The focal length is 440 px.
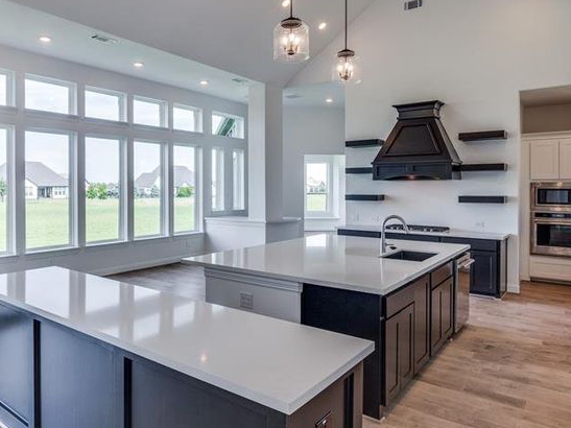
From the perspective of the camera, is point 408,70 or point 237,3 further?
point 408,70

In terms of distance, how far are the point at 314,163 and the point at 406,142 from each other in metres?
4.04

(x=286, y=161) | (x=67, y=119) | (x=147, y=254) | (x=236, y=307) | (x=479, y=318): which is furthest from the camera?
(x=286, y=161)

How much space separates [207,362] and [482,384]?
8.89ft

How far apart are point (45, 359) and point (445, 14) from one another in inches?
268

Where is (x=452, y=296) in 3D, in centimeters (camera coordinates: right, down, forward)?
(149, 74, 427)

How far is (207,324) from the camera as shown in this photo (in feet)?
6.26

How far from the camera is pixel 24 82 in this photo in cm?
567

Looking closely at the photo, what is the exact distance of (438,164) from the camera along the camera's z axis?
251 inches

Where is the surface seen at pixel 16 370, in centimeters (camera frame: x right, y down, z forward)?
(-149, 86, 232)

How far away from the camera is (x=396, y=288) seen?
2.87 m

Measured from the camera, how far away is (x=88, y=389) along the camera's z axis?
1.91 m

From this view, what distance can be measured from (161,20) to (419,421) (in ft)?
16.1

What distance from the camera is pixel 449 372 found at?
369cm

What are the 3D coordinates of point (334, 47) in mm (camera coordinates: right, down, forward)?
(824, -2906, 7582)

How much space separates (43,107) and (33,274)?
13.9ft

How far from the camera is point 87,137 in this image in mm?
6587

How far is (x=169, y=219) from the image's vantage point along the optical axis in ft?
26.5

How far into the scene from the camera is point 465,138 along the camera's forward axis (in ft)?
21.3

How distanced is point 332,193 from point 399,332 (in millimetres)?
7697

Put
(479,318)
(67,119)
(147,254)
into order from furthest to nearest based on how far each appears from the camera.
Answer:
(147,254) → (67,119) → (479,318)

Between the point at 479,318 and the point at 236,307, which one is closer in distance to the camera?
the point at 236,307

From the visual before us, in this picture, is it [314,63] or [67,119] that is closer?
[67,119]
